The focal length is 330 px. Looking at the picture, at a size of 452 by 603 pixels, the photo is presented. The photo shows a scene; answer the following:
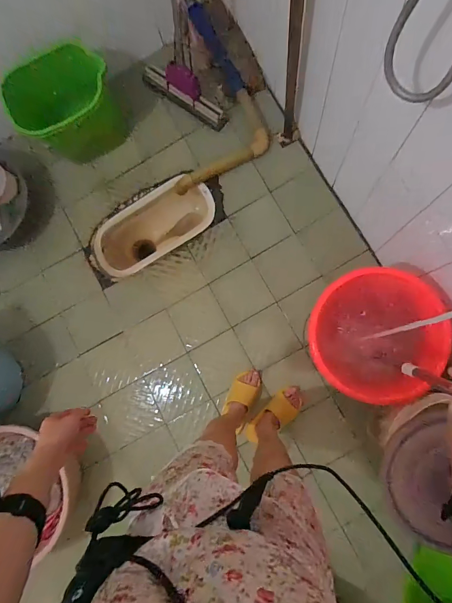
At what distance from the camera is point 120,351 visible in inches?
51.23

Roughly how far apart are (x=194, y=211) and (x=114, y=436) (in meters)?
0.98

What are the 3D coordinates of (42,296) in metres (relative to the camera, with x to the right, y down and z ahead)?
(-0.789, -0.023, 1.452)

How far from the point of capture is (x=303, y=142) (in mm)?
1258

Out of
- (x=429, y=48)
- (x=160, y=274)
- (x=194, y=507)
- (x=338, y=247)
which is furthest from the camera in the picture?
(x=160, y=274)

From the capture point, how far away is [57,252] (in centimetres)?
145.3

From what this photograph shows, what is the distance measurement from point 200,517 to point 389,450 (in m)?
0.58

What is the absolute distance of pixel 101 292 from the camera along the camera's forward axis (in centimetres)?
138.6

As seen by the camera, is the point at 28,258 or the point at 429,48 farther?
the point at 28,258

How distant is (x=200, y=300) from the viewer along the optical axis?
1295mm

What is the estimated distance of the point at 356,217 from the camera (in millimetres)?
1162

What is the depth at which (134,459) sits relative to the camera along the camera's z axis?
1.27m

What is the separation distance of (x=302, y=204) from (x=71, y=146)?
959 mm

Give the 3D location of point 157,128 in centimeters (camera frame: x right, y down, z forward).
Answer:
(-28.3, -72.2, 139.2)

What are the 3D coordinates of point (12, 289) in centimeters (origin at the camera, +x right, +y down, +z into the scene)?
(-88.5, -5.1, 140.8)

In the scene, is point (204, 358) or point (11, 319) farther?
point (11, 319)

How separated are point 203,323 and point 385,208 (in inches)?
29.50

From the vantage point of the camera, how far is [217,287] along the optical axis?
1292mm

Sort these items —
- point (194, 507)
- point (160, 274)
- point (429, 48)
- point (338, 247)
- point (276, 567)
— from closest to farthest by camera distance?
point (276, 567), point (194, 507), point (429, 48), point (338, 247), point (160, 274)

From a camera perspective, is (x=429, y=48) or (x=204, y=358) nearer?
(x=429, y=48)

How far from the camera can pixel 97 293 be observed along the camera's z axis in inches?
55.40

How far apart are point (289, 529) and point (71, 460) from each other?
1001mm

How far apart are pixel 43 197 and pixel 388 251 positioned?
1.36 metres
